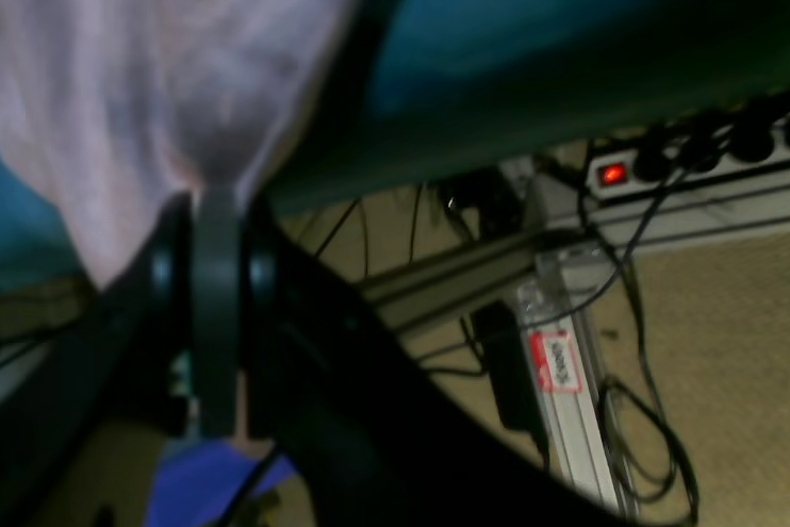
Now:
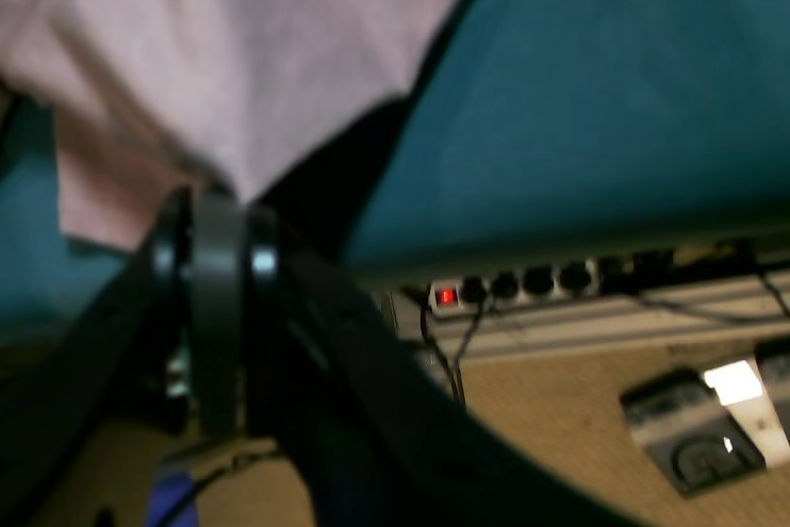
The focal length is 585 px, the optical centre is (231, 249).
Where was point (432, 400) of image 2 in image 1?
on the gripper
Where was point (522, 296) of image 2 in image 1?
[725, 162]
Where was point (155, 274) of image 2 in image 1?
on the gripper
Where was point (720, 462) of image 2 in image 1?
out of view
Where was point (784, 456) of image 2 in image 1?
out of view
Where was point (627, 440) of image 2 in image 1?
out of view
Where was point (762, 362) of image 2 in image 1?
out of view
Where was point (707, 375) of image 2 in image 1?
out of view
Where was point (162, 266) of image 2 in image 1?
on the gripper
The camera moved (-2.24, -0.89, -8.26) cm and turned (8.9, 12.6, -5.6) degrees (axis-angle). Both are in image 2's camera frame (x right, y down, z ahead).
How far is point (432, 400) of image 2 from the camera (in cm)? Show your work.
In image 1: it moves with the camera, so can't triangulate
Depth: about 6.7 cm
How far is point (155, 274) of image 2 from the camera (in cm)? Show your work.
In image 1: it moves with the camera, so can't triangulate
Depth: about 9.0 cm
